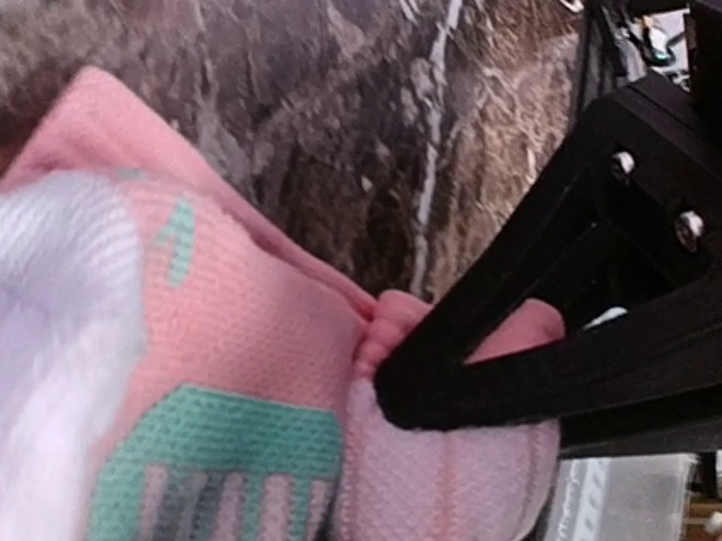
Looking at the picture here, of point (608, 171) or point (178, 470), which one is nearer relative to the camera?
point (178, 470)

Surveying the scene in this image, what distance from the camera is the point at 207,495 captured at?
0.071m

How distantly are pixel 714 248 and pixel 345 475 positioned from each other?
6.7 centimetres

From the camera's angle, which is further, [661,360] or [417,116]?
[417,116]

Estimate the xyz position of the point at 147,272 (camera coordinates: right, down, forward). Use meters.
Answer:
(-0.025, 0.000, 0.066)

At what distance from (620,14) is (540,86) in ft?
0.694

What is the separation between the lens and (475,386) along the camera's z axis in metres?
0.088

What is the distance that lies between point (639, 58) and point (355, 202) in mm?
398

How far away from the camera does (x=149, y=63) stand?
8.8 cm

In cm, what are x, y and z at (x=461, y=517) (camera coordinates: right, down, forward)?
(1.4, 3.6, 7.9)

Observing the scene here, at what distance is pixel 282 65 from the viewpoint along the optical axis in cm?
11.4

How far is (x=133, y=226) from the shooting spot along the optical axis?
0.065 m

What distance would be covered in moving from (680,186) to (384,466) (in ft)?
0.223

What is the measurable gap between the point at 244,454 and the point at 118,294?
28mm

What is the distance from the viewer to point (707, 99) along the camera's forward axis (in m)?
0.093

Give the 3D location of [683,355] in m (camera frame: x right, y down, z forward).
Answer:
(0.047, 0.013, 0.076)

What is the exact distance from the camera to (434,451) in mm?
85

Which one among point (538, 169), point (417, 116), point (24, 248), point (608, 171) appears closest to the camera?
point (24, 248)

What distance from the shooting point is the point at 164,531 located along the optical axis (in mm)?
66

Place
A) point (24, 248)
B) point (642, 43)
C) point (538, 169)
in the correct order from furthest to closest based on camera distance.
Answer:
1. point (642, 43)
2. point (538, 169)
3. point (24, 248)

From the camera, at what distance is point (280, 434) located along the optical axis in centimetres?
8.1

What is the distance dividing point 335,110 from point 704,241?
0.081 metres

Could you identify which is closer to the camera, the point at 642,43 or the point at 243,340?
the point at 243,340
